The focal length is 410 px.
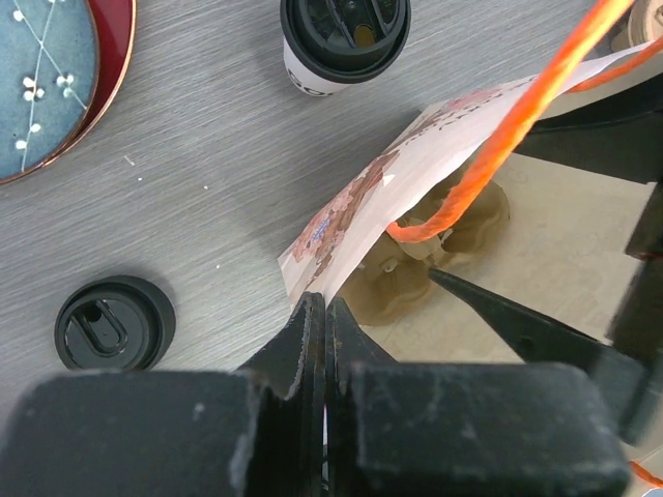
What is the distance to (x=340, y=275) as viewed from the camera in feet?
0.455

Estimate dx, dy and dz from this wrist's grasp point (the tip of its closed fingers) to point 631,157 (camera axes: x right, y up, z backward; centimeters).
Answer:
(13.6, 5.9, -2.9)

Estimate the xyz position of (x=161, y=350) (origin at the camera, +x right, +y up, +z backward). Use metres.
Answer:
(-0.145, -0.085, -0.343)

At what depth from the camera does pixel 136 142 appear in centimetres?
34.9

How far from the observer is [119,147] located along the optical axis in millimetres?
347

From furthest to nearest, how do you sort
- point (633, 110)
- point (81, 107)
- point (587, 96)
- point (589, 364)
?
point (587, 96) → point (81, 107) → point (633, 110) → point (589, 364)

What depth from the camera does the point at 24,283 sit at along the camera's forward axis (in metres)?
0.344

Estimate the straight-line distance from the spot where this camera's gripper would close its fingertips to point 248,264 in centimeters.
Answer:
24.5

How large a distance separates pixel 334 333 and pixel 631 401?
0.088m

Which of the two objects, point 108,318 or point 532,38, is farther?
point 532,38

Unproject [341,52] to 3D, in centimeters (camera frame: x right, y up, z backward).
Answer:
(0.6, 12.6, -25.7)

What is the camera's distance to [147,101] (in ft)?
1.140

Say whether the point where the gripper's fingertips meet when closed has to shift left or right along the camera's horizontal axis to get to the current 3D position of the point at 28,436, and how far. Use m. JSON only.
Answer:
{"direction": "left", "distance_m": 0.020}

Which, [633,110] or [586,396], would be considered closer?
[586,396]

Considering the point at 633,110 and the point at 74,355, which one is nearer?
the point at 633,110

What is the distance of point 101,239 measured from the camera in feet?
1.157

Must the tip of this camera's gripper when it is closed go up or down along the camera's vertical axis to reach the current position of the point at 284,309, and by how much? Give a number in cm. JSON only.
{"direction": "down", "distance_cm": 3.8}

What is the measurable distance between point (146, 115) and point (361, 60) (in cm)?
19.8

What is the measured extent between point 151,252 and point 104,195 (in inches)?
2.46

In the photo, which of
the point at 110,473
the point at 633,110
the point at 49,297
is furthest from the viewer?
the point at 49,297

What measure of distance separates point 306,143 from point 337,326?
300 mm

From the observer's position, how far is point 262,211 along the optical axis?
14.94 inches

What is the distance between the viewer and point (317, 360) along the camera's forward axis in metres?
0.087

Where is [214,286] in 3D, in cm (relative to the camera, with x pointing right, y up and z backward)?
(-10.9, -3.3, -37.9)

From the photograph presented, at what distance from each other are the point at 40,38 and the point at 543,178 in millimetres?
462

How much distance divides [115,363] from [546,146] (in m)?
0.339

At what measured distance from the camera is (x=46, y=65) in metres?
0.314
